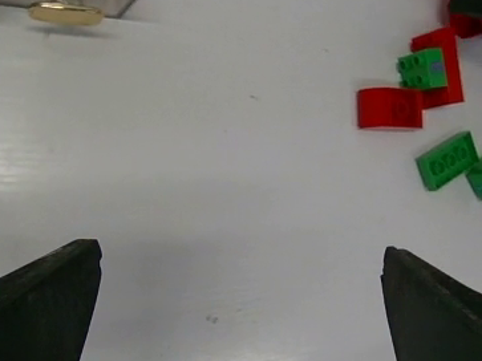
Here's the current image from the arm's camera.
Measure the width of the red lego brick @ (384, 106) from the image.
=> Approx. 3.3 cm
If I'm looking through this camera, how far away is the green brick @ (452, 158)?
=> Approx. 46.4 cm
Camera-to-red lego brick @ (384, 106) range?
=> Approx. 41.1 cm
